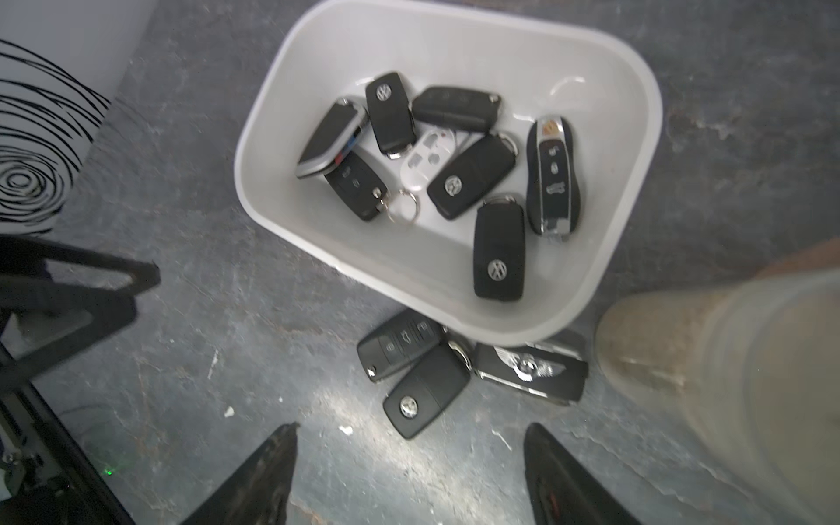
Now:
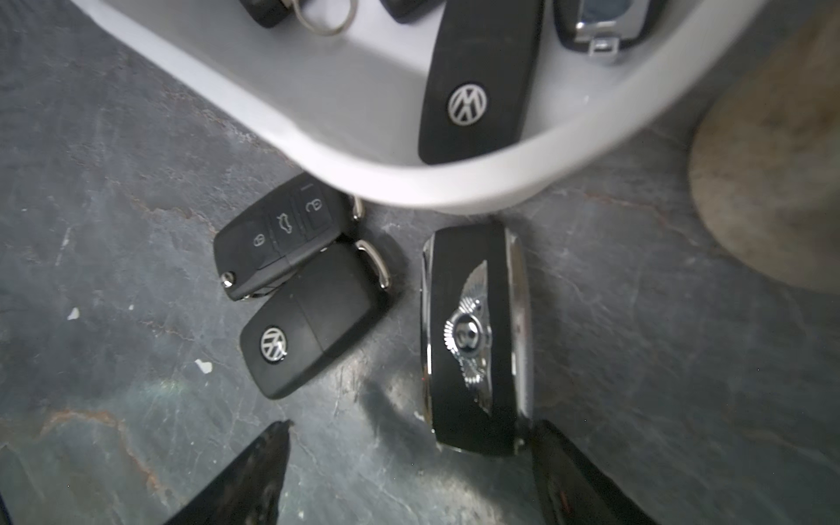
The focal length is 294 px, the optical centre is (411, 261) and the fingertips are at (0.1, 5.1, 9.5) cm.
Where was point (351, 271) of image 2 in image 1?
[450, 361]
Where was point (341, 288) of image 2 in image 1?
[446, 371]
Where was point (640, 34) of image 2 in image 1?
[570, 231]
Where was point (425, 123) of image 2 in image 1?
[476, 278]
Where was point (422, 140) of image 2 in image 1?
[475, 286]
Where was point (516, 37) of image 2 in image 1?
[515, 238]
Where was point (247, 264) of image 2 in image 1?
[384, 361]
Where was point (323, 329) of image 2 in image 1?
[438, 395]
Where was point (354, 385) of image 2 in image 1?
[453, 423]
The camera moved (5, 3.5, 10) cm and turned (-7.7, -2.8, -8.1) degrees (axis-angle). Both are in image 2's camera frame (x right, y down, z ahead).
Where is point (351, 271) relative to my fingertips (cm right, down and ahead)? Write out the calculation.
Match in image 1: (450, 361)
Lens distortion: small
Without the rotation = (450, 361) rotated by (7.7, 2.8, 8.1) degrees = (452, 324)
Parallax in x = 452 - 351 = 101 px
Pixels from centre = 452 - 411 = 41 px
Depth = (focal length * move right - pixels from centre * move ahead) / parallax = (294 * 5 - 41 * 10) / 101 = (1470 - 410) / 101 = 1060 / 101 = 10.5 cm
Right of the camera = (x - centre x) * depth / focal length = (351 - 411) * 10.5 / 294 = -2.1 cm
Down from the camera = (y - centre y) * depth / focal length = (271 - 261) * 10.5 / 294 = 0.4 cm
From the fingertips = (right, down, depth) - fingertips = (-2.1, 0.4, 10.5) - (0.1, 5.1, 9.5) = (-2.2, -4.7, 1.0) cm
Between the fingers? no
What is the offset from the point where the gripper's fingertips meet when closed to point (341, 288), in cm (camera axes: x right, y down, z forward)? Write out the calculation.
Match in image 1: (446, 371)
Lens distortion: small
Without the rotation = (446, 371) rotated by (7.7, 2.8, 8.1) degrees = (446, 333)
Parallax in x = 446 - 341 = 105 px
Pixels from centre = 446 - 411 = 35 px
Depth = (focal length * move right - pixels from centre * move ahead) / parallax = (294 * 5 - 35 * 10) / 105 = (1470 - 350) / 105 = 1120 / 105 = 10.7 cm
Right of the camera = (x - centre x) * depth / focal length = (341 - 411) * 10.7 / 294 = -2.5 cm
Down from the camera = (y - centre y) * depth / focal length = (288 - 261) * 10.7 / 294 = 1.0 cm
From the fingertips = (right, down, depth) - fingertips = (-2.5, 1.0, 10.7) - (0.1, 5.1, 9.5) = (-2.6, -4.1, 1.2) cm
Between the fingers? no
